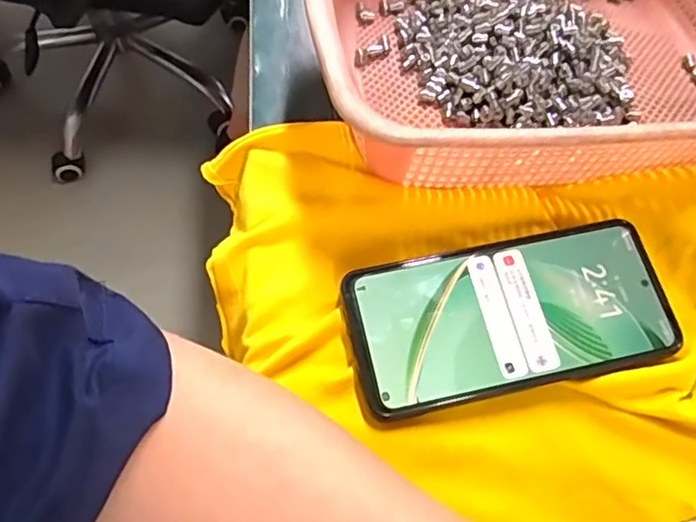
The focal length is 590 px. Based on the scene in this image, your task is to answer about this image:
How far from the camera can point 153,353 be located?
0.746ft

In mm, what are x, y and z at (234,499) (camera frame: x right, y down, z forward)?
(-40, 83, 207)

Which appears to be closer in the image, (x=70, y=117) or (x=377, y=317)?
(x=377, y=317)

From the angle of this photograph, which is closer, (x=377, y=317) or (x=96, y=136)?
(x=377, y=317)

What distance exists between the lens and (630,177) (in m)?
0.33

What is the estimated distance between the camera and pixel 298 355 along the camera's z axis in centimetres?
29.6

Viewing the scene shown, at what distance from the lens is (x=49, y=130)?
1.32 meters

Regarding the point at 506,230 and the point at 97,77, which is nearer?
the point at 506,230

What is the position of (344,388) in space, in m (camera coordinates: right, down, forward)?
(-0.002, 0.062, 0.289)

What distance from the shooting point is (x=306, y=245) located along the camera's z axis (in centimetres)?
32.6

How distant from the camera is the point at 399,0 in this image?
412 mm

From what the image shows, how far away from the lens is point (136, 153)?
4.247ft

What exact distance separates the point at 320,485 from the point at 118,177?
1188 mm

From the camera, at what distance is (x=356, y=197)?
33.7cm

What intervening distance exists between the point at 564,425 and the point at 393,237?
5.11 inches

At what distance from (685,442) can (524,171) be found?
15.8 cm

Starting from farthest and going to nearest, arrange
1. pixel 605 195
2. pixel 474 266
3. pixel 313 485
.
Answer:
pixel 605 195 → pixel 474 266 → pixel 313 485

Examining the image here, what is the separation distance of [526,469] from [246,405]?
140mm

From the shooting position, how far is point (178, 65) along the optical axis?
133.4 cm

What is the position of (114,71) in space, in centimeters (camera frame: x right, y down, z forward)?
(-50.4, -40.8, 128.7)

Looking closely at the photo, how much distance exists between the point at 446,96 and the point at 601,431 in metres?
0.21

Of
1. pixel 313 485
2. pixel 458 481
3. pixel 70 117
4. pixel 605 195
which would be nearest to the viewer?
pixel 313 485

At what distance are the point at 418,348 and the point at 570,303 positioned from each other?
8.3 cm
